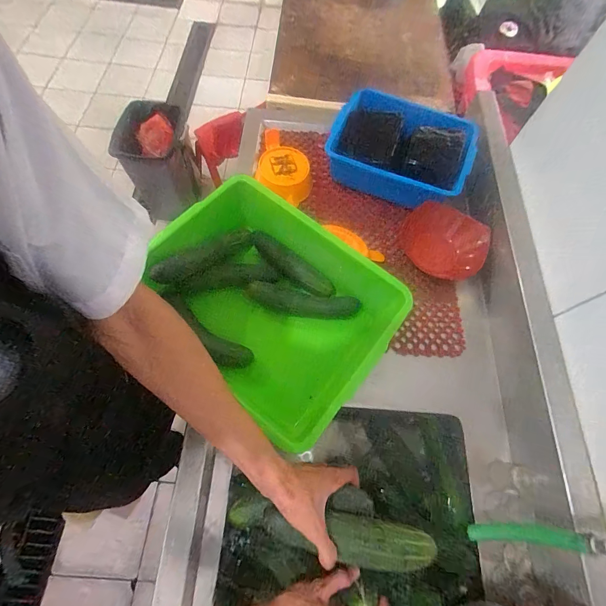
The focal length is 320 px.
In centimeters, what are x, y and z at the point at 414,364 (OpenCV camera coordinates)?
(21.4, 11.8, 62.1)

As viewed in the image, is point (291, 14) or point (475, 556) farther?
point (291, 14)

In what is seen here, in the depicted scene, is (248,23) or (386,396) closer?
(386,396)

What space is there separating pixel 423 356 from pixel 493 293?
190 mm

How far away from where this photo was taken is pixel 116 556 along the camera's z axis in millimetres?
1115

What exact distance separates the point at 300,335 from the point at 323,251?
0.539 feet

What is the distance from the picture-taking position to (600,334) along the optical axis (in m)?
0.481

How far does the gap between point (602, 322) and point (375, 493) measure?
0.436 meters

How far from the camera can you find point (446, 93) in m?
0.940

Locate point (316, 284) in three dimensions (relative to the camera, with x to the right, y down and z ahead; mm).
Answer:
(25, -36, 625)

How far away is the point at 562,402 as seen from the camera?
529 millimetres

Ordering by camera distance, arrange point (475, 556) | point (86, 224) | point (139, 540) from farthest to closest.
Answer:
point (139, 540) > point (475, 556) > point (86, 224)

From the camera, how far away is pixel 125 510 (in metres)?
1.208

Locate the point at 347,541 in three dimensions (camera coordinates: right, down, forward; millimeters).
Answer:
(54, 287, 388)

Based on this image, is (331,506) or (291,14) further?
(291,14)

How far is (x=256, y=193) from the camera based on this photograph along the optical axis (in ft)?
1.924

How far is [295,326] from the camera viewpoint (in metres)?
0.618

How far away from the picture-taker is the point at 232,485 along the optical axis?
20.53 inches

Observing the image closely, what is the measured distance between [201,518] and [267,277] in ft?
1.357

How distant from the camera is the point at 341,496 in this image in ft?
1.406

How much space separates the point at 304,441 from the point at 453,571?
0.328m

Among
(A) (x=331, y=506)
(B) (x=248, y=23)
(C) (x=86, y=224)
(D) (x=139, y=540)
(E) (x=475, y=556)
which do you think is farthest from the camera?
(B) (x=248, y=23)

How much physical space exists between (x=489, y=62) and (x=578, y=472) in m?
1.165
